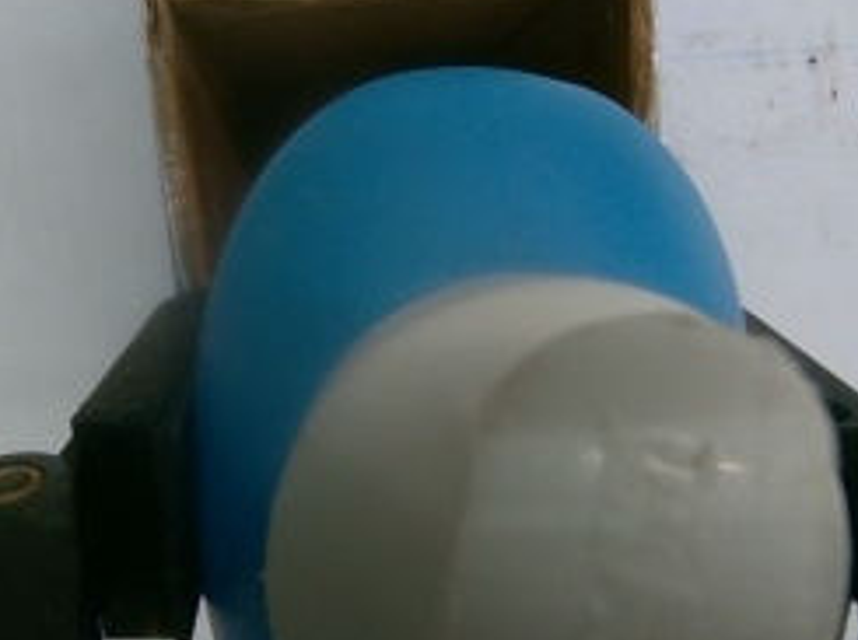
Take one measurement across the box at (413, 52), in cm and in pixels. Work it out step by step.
Physical size ≈ 9.9 cm
Edge pixels: (152, 78), (650, 29)
Size in the image = √((650 − 152)² + (78 − 29)²) = 500 px
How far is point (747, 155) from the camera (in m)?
0.322
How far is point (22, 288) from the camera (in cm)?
32.2
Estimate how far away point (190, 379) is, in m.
0.083
